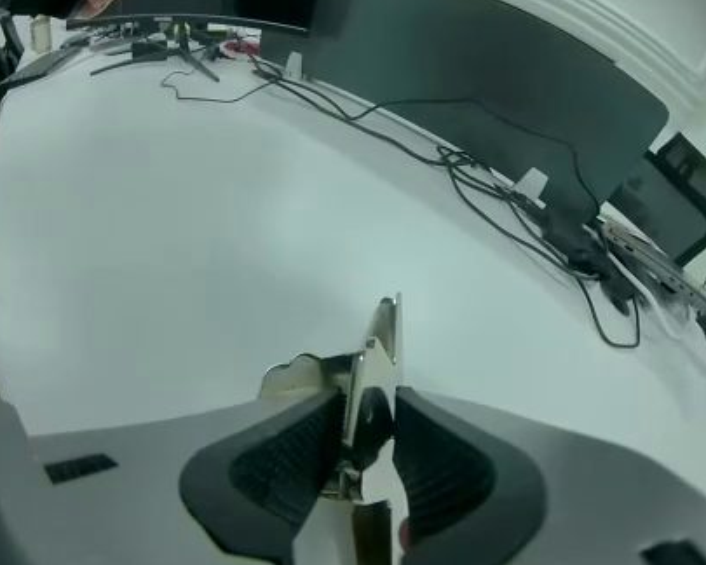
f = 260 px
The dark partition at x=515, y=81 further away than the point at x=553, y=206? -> no
